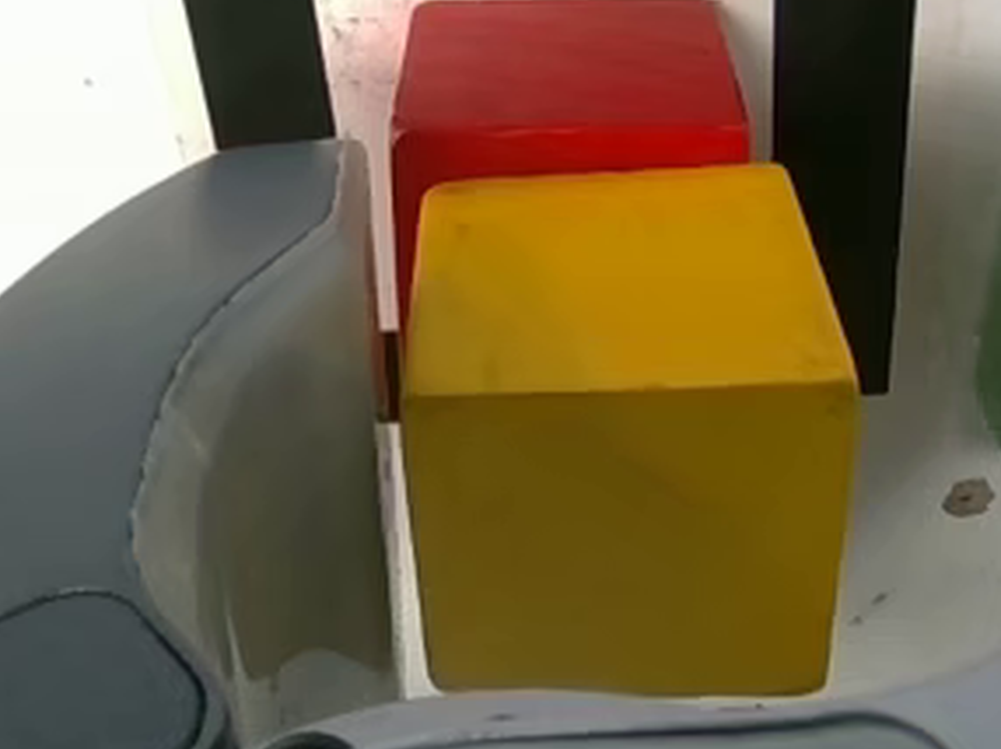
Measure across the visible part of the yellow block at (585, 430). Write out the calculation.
Physical size ≈ 3.9 cm
Edges: (404, 430), (855, 430)
Apparent size = 855 − 404 = 451 px
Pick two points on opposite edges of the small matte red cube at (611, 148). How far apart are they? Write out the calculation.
Physical size ≈ 4.0 cm
Edges: (390, 160), (746, 142)
Apparent size = √((746 − 390)² + (160 − 142)²) = 356 px
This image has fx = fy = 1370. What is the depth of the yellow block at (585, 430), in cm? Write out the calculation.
Depth = focal length × physical size ÷ apparent size = 1370 × 3.9 ÷ 451 = 11.8 cm
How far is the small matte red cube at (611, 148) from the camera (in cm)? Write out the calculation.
Depth = focal length × physical size ÷ apparent size = 1370 × 4.0 ÷ 356 = 15.4 cm
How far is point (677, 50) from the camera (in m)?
0.167
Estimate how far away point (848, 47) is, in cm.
18.4
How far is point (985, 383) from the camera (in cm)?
20.9
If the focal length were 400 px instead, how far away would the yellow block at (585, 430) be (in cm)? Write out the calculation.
Depth = focal length × physical size ÷ apparent size = 400 × 3.9 ÷ 451 = 3.5 cm
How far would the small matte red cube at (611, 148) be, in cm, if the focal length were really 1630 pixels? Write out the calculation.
Depth = focal length × physical size ÷ apparent size = 1630 × 4.0 ÷ 356 = 18.3 cm
